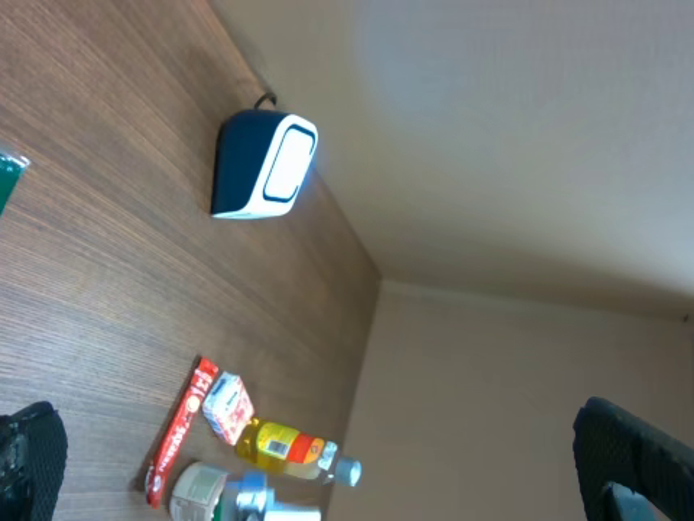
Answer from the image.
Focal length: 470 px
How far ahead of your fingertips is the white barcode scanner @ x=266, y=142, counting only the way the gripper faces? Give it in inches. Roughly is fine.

About 16 inches.

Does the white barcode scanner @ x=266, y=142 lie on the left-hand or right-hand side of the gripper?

Left.

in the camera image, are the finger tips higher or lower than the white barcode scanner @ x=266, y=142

Lower.

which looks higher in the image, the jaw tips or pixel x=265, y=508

The jaw tips.

